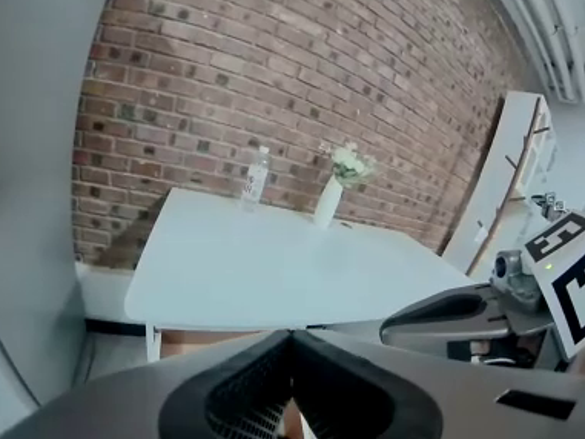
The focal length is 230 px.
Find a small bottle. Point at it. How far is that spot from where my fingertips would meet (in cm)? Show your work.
Where the fingertips would meet: at (300, 325), depth ≈ 11.0 cm
Small bottle: at (258, 171), depth ≈ 74.0 cm
Forward = object depth − fingertip depth = 74.0 − 11.0 = 63.0 cm
Right of the fingertips ≈ -9.0 cm
Down from the fingertips ≈ -20.7 cm
Distance = √(forward² + right² + down²) = √(63.0² + (-9.0)² + (-20.7)²) = 66.9 cm
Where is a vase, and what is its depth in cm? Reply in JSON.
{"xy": [330, 195], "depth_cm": 85.0}
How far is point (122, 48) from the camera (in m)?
0.542
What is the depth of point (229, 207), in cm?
77.8
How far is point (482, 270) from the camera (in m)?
1.054
